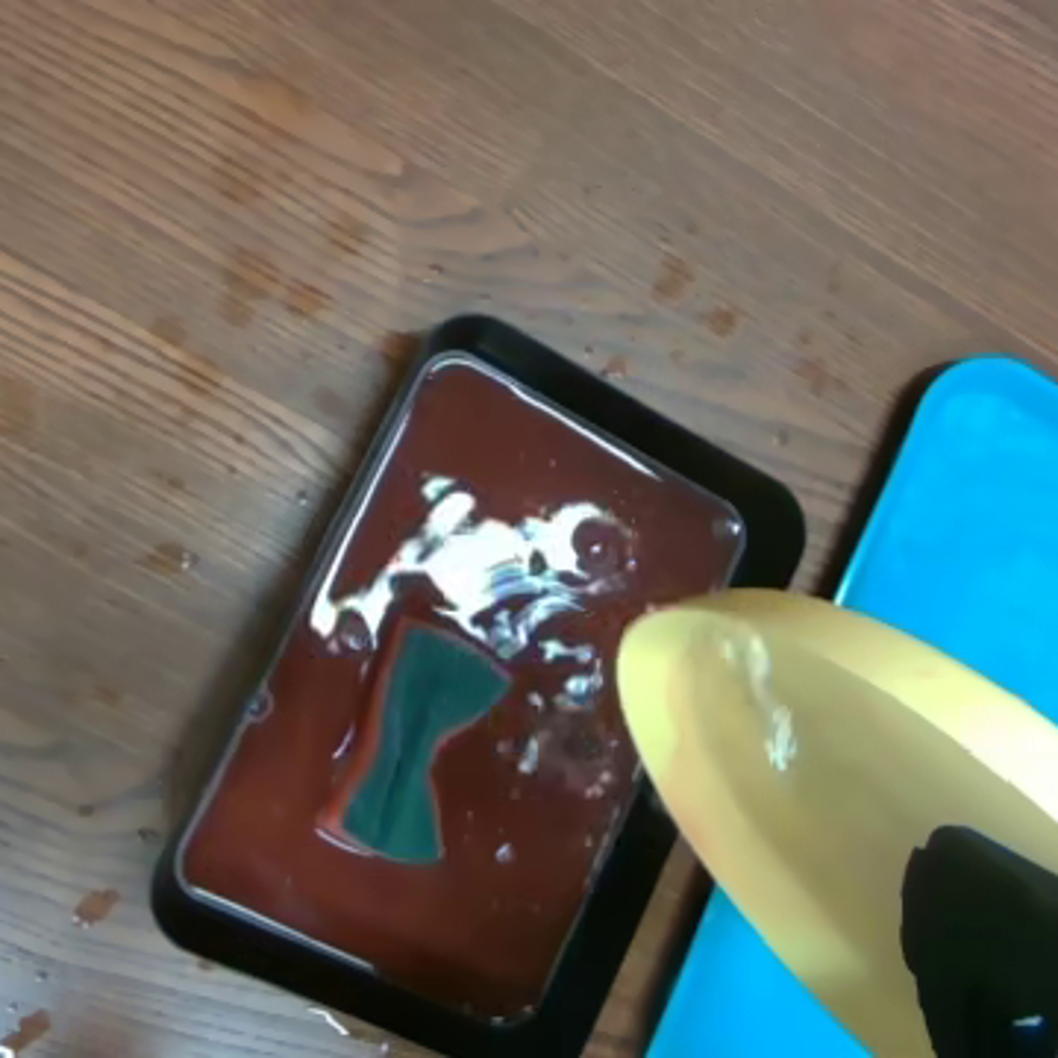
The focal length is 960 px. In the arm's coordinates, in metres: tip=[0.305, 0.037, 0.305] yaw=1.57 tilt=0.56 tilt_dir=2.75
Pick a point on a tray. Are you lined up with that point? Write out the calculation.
Tray: at (204, 927)
Spot straight below the gripper: (268, 649)
Error right in the picture ≈ -0.023 m
Error up in the picture ≈ -0.110 m
Picture right, in the arm's axes = (cos(yaw), sin(yaw)) = (cos(1.57), sin(1.57)) = (0.001, 1.000)
Picture up, in the arm's axes = (-sin(yaw), cos(yaw)) = (-1.000, 0.001)
Move = error right * picture right + error up * picture up = -0.023 * (0.001, 1.000) + (-0.110) * (-1.000, 0.001) = (0.110, -0.023) m
Target = tip + move = (0.305, 0.037) + (0.110, -0.023) = (0.415, 0.014) m
Distance to move = sqrt(0.110^2 + (-0.023)^2) = 0.112 m
Lined up (within 0.02 m)? 0.112 >= 0.02, so no
